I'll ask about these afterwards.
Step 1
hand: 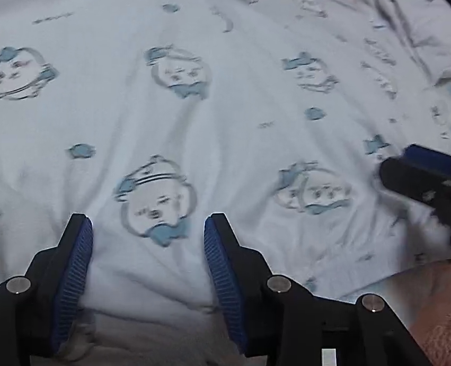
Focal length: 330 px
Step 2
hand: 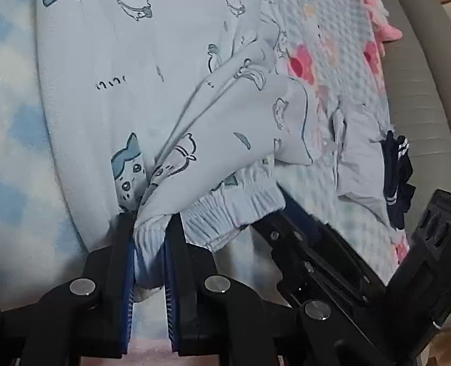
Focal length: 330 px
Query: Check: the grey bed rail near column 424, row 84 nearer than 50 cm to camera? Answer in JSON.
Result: {"value": false}
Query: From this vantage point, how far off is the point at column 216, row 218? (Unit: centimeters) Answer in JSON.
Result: {"value_cm": 14.8}
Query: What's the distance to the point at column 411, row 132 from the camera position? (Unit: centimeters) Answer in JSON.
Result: {"value_cm": 93.6}
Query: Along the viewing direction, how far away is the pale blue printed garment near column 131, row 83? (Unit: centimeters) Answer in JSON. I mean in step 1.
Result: {"value_cm": 15.3}
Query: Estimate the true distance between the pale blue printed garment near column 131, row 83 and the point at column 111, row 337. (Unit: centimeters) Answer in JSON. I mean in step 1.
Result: {"value_cm": 11.8}
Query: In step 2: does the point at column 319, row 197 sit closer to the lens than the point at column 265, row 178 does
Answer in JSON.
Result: {"value": false}
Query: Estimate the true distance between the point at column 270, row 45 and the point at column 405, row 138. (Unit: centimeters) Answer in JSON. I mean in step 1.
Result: {"value_cm": 13.5}
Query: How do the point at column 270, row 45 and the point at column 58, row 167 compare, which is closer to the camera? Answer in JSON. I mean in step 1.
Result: {"value": "point at column 58, row 167"}
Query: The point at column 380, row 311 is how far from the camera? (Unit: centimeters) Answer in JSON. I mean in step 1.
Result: {"value_cm": 7.7}
